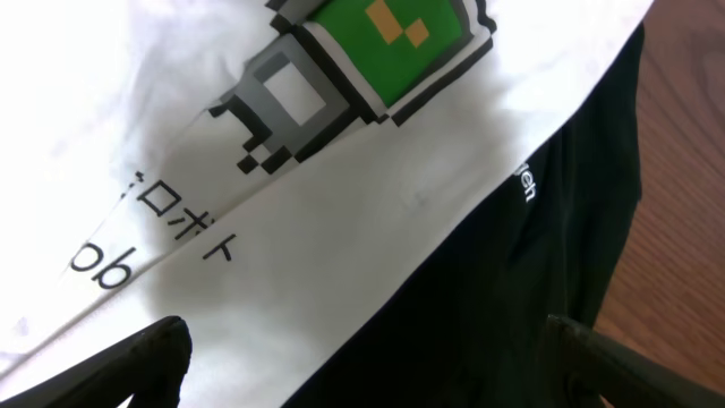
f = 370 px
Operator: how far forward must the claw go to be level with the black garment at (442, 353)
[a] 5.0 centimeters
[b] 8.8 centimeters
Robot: [a] 5.0 centimeters
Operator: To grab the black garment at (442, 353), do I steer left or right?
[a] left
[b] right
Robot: [b] right
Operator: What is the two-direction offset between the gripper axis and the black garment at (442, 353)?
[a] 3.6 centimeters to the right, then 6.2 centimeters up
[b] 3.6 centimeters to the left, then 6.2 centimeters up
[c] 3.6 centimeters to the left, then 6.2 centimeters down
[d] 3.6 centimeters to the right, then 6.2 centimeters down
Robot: [d] 3.6 centimeters to the right, then 6.2 centimeters down
